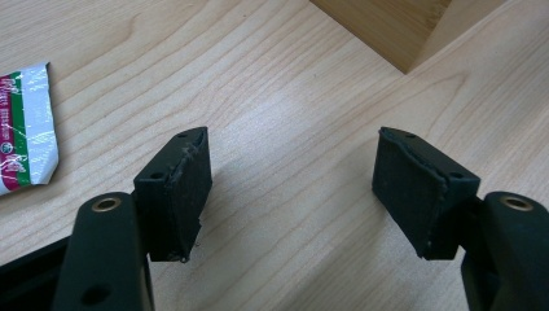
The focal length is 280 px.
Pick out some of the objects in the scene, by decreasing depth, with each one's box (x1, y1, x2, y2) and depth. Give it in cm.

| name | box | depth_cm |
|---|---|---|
| wooden box | [311, 0, 506, 73] | 11.6 |
| white snack packet | [0, 63, 58, 196] | 10.4 |

